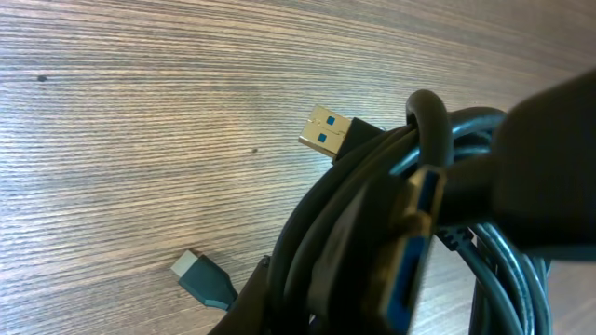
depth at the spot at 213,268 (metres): 0.183
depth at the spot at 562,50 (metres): 0.368
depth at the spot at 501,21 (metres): 0.303
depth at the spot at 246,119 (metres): 0.188
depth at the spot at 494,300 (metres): 0.095
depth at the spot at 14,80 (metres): 0.135
